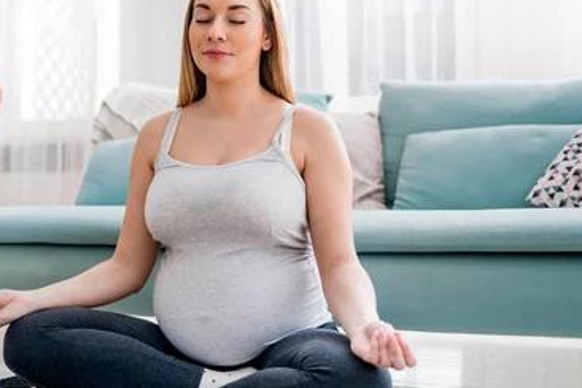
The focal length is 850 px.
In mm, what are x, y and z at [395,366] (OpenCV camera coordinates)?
(146, 243, 1234)

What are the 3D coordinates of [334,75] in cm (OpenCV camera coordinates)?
(18, -49, 350)

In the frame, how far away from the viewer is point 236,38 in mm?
1506

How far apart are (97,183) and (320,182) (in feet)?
4.28

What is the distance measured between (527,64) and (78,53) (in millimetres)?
2031

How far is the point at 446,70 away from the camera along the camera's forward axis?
3373 mm

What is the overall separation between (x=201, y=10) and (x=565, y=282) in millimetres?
981

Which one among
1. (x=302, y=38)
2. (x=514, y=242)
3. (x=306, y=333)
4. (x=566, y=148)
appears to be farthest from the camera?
(x=302, y=38)

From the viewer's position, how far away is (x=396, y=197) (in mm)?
2583

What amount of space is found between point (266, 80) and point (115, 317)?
529 millimetres

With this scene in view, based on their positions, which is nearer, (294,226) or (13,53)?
(294,226)

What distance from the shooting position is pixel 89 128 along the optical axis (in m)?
3.91

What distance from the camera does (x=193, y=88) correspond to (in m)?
1.68

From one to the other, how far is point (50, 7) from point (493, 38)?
82.5 inches

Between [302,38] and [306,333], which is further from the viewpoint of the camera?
[302,38]

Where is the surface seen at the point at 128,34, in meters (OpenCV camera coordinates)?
(-0.76, -0.74, 3.90)

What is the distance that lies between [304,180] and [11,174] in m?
2.86

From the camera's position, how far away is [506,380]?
85.9 inches

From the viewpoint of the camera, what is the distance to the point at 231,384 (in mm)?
1366

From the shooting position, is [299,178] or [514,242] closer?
[299,178]

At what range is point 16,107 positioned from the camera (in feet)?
13.3

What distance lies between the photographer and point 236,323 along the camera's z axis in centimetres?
145

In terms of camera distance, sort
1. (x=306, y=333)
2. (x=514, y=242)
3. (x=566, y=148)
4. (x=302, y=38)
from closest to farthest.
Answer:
(x=306, y=333) < (x=514, y=242) < (x=566, y=148) < (x=302, y=38)
